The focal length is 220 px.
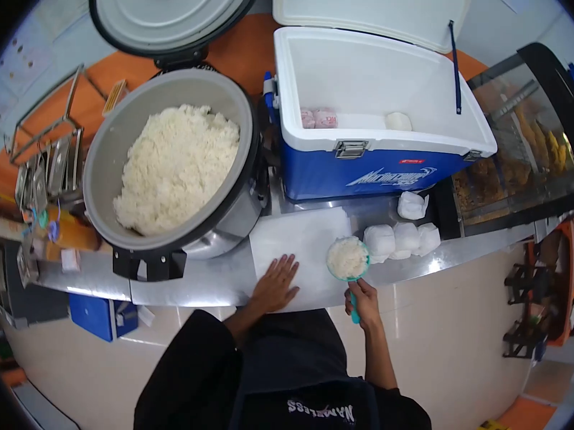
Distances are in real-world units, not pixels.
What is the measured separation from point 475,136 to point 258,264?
675 millimetres

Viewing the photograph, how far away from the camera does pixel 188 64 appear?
1.140 feet

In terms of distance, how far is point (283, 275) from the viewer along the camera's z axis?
22.57 inches

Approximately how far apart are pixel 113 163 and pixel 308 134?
0.43 m

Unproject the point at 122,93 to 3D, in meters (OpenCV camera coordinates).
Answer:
(-0.546, -0.397, 0.487)

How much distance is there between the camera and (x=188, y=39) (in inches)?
11.73

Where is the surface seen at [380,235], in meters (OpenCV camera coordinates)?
(0.245, 0.054, 0.540)

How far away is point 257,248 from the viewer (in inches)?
23.38

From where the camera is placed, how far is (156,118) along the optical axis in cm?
42.7

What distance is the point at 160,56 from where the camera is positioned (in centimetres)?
31.1

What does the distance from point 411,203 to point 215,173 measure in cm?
55.4

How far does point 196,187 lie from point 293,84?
0.26m

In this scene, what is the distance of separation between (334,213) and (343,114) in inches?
13.20

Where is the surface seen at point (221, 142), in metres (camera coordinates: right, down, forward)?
(-0.136, -0.148, 0.421)

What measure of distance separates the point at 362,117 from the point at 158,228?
67.3 centimetres

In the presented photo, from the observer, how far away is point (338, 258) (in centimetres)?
46.7

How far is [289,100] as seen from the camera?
0.994ft

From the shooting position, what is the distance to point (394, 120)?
619 millimetres
